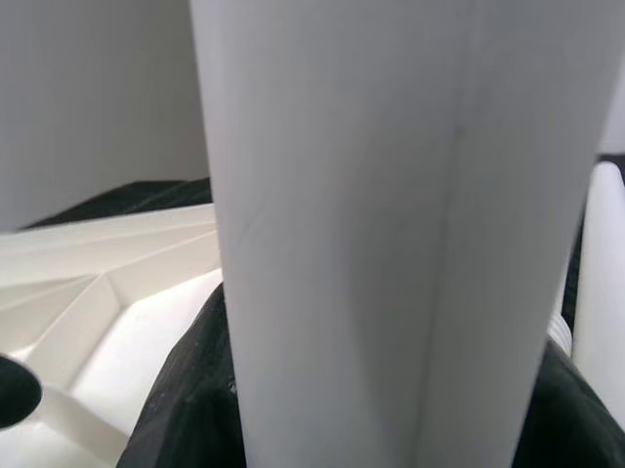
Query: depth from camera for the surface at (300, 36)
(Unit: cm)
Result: 4.1 cm
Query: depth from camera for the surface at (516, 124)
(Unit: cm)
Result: 4.3 cm
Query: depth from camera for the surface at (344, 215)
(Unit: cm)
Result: 4.6 cm
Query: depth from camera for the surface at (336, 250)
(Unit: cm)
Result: 4.8 cm
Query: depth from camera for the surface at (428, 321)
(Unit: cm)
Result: 5.1 cm
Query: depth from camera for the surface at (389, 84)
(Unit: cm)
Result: 4.1 cm
